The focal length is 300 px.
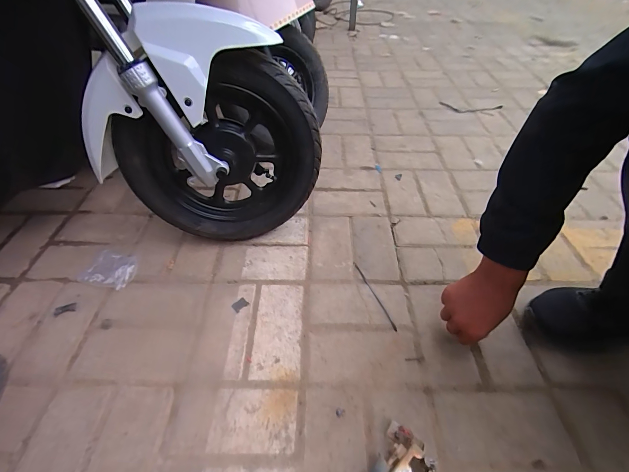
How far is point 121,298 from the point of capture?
59.6cm

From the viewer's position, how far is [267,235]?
27.82 inches

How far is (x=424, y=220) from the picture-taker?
0.750 m

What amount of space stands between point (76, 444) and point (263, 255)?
413mm

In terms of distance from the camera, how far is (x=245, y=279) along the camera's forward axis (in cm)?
63.0

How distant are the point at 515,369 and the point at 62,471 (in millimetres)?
696

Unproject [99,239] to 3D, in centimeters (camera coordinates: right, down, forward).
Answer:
(-49.2, 0.8, 69.3)

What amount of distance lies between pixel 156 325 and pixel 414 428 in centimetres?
46.4

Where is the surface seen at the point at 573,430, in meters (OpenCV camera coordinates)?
(0.387, 0.292, 0.453)

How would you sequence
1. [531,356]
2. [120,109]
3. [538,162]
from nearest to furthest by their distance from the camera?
[538,162] → [120,109] → [531,356]

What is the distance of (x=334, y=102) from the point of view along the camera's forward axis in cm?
120.3

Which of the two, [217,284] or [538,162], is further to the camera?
[217,284]

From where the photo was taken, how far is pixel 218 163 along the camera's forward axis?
0.528 metres

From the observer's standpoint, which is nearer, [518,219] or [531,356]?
[518,219]

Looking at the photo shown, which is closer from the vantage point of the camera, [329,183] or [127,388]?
[127,388]

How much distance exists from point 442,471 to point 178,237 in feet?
2.146

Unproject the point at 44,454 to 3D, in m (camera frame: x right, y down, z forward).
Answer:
(-0.379, 0.307, 0.425)

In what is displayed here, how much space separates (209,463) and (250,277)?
0.314m

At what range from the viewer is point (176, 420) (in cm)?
45.1

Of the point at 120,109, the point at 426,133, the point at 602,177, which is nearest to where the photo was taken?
the point at 120,109

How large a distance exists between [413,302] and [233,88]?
0.512 meters

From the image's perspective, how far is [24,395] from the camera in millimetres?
478

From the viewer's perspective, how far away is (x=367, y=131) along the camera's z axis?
41.46 inches
